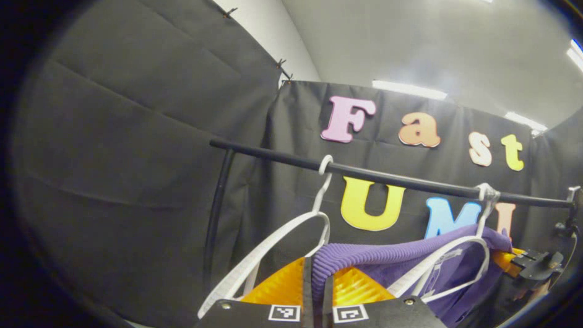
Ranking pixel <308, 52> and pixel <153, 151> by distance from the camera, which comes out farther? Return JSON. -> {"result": "pixel <308, 52>"}
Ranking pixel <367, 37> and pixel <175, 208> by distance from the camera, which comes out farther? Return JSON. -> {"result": "pixel <367, 37>"}
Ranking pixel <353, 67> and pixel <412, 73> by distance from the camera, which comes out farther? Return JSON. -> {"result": "pixel <353, 67>"}
